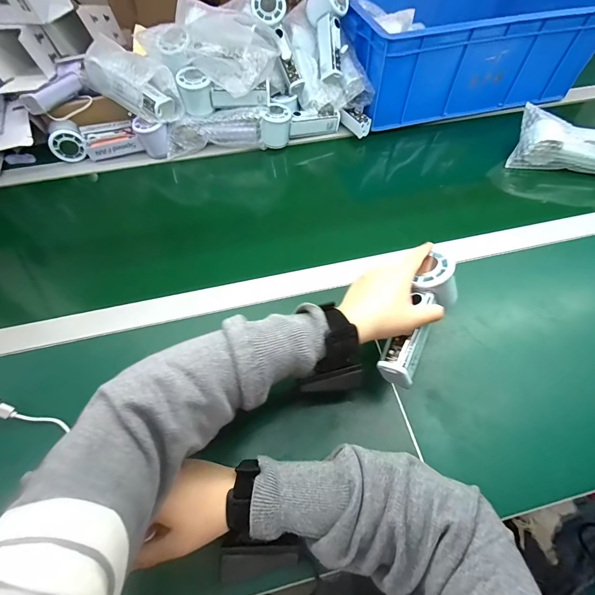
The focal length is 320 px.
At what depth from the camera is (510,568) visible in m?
0.236

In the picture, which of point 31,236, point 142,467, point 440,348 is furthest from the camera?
point 31,236

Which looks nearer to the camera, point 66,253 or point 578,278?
point 578,278

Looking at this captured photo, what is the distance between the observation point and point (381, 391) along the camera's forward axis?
0.378 m

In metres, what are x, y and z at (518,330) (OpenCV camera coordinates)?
(0.296, 0.044, 0.430)

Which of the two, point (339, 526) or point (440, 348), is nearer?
point (339, 526)

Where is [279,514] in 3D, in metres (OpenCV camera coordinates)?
(-0.015, 0.182, 0.269)

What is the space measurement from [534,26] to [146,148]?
71.7 cm

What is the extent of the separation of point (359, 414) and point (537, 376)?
0.236 metres

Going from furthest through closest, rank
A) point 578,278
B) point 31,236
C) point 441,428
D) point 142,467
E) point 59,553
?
point 31,236 → point 578,278 → point 441,428 → point 142,467 → point 59,553

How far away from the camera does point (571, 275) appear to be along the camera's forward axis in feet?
1.509

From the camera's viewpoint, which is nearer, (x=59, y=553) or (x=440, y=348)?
(x=59, y=553)

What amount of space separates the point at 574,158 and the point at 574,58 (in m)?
0.229

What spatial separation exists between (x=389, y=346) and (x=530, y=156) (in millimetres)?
505

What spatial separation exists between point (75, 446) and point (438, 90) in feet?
2.484

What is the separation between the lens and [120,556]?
203 millimetres

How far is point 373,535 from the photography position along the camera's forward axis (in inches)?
10.24

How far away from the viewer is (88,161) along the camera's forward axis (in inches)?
23.50

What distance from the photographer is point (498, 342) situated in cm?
42.2

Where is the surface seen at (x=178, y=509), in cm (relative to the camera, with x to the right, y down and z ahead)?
(-10.0, 17.9, 27.1)

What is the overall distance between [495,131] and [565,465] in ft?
1.988

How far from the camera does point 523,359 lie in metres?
0.413

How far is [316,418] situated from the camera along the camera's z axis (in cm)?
36.9
